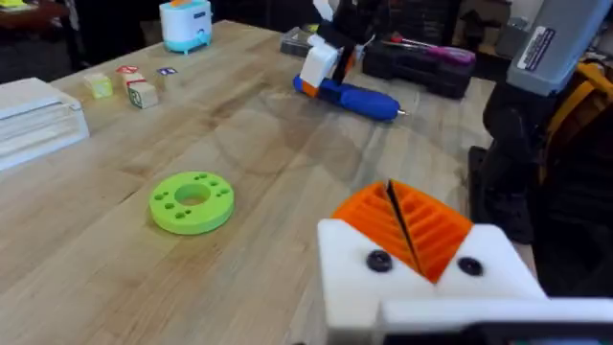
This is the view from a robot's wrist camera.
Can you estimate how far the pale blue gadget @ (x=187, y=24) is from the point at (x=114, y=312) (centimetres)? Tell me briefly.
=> Just about 62.9 centimeters.
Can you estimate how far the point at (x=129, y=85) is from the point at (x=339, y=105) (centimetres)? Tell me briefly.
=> Just about 35.5 centimeters.
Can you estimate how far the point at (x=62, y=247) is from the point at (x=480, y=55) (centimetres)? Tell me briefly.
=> Just about 189.9 centimeters.
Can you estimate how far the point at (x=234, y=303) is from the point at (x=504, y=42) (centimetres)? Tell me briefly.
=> Just about 186.5 centimeters.
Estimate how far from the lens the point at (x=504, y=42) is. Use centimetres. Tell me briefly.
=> 167.4 centimeters, roughly.
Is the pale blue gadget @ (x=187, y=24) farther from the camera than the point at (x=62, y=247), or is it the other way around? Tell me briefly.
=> the pale blue gadget @ (x=187, y=24)
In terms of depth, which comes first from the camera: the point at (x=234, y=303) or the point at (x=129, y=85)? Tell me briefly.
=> It looks like the point at (x=234, y=303) is nearer.
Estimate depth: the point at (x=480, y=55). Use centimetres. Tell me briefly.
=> Roughly 172.7 centimeters.
